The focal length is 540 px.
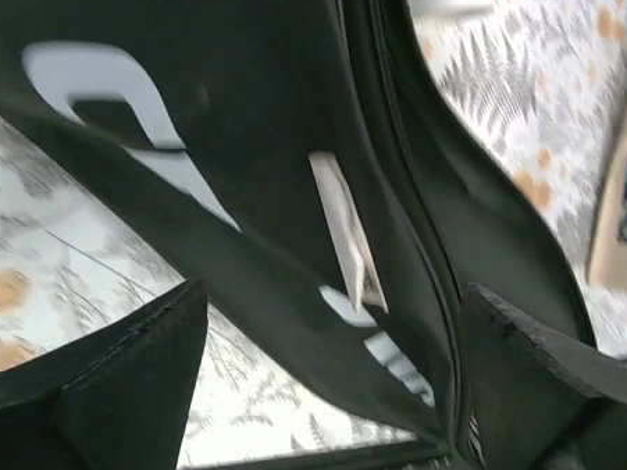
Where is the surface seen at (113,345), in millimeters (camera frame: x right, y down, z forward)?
(-35, 19, 97)

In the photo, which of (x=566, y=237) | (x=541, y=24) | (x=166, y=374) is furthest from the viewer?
(x=566, y=237)

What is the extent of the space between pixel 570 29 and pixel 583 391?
0.610 m

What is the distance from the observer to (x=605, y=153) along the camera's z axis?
0.648 m

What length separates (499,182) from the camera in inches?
9.19

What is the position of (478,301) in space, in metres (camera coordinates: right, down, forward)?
(0.038, 0.015, 0.124)

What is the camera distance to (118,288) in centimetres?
30.2

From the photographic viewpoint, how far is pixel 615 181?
629 mm

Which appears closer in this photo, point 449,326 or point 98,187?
point 449,326

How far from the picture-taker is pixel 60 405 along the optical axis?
71 millimetres

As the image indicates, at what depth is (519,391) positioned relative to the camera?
0.096 metres

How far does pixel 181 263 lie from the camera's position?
11.93 inches

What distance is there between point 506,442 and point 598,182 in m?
0.630

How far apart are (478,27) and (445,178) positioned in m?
0.311

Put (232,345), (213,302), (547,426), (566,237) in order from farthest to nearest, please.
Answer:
(566,237)
(232,345)
(213,302)
(547,426)

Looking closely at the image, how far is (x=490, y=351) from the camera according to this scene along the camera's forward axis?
0.371 feet

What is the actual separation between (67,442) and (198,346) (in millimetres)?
65

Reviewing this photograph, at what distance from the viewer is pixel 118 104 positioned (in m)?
0.179

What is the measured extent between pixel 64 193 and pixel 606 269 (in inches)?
23.64

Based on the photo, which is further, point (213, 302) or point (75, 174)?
point (213, 302)

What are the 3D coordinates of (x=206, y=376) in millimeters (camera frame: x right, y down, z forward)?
(-66, 87, 339)

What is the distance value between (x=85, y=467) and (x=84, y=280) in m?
0.229

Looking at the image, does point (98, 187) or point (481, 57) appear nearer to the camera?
point (98, 187)
